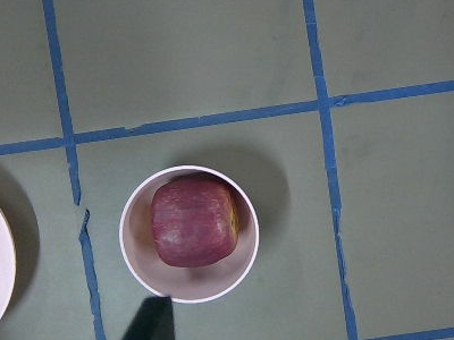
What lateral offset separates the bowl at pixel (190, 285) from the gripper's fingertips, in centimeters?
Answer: Compared with the fingertips, the bowl at pixel (190, 285) sits off to the side by 10.8 centimeters to the left.
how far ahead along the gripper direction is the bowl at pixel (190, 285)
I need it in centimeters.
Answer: Measured along the approach axis, the fingertips are short of the bowl at pixel (190, 285) by 31.3 centimeters.
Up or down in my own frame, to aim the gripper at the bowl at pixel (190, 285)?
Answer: In the gripper frame, pointing straight at the bowl at pixel (190, 285) requires the gripper to move down.
